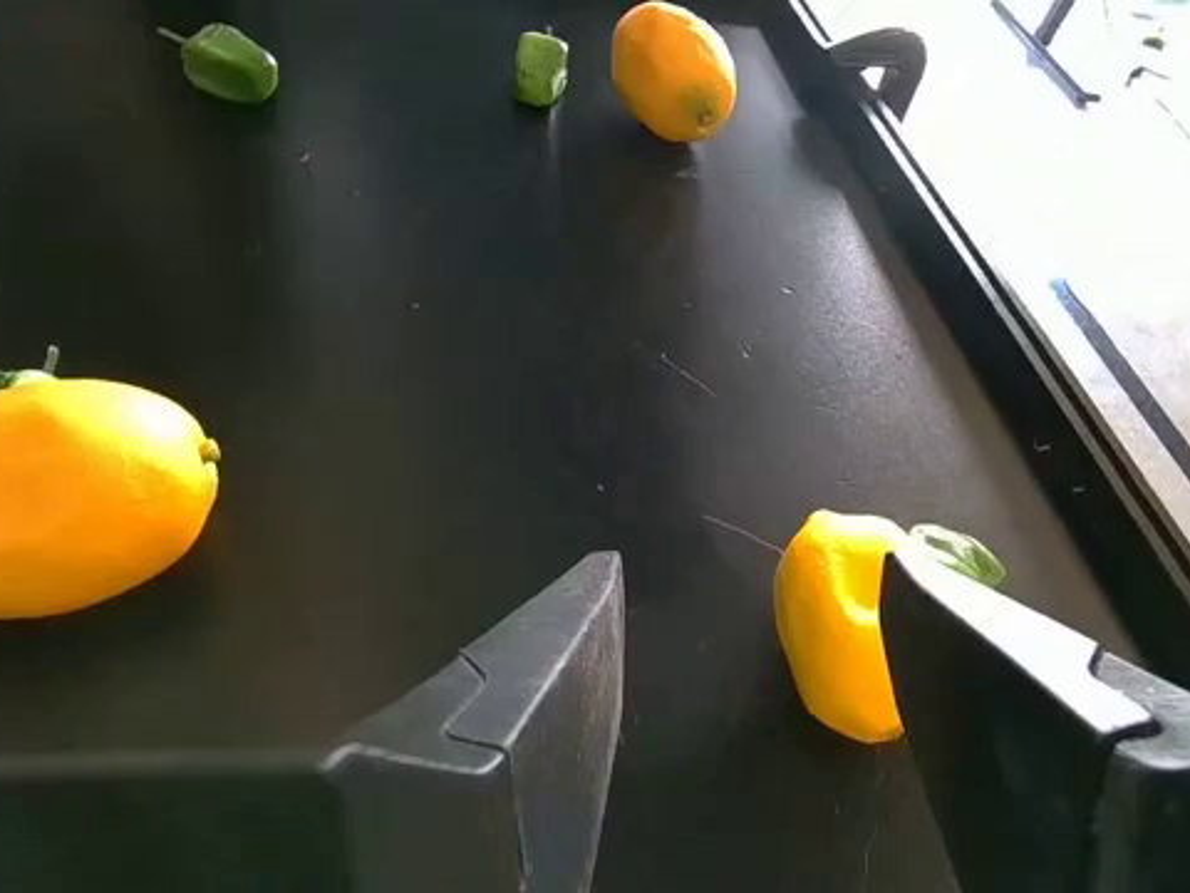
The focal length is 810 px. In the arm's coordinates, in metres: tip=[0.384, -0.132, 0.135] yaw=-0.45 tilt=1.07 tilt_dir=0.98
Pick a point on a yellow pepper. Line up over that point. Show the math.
Yellow pepper: pixel (839, 618)
Where the gripper would land: (605, 848)
Offset right in the image: about 0.056 m
Offset up in the image: about 0.054 m
Image right, in the arm's axes = (cos(yaw), sin(yaw)) = (cos(-0.45), sin(-0.45)) = (0.900, -0.435)
Image up, in the arm's axes = (-sin(yaw), cos(yaw)) = (0.435, 0.900)
Move = offset right * image right + offset up * image up = 0.056 * (0.900, -0.435) + 0.054 * (0.435, 0.900) = (0.074, 0.024) m
New position = tip + move = (0.384, -0.132) + (0.074, 0.024) = (0.458, -0.108) m
Distance to move = sqrt(0.074^2 + 0.024^2) = 0.078 m
Lined up already (within 0.02 m)? 0.078 >= 0.02, so no
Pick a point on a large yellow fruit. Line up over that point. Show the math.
Large yellow fruit: pixel (35, 492)
Where the gripper would land: (605, 848)
Offset right in the image: about -0.145 m
Offset up in the image: about 0.054 m
Image right, in the arm's axes = (cos(yaw), sin(yaw)) = (cos(-0.45), sin(-0.45)) = (0.900, -0.435)
Image up, in the arm's axes = (-sin(yaw), cos(yaw)) = (0.435, 0.900)
Move = offset right * image right + offset up * image up = -0.145 * (0.900, -0.435) + 0.054 * (0.435, 0.900) = (-0.107, 0.112) m
New position = tip + move = (0.384, -0.132) + (-0.107, 0.112) = (0.277, -0.020) m
Distance to move = sqrt((-0.107)^2 + 0.112^2) = 0.155 m
Lined up already (within 0.02 m)? 0.155 >= 0.02, so no
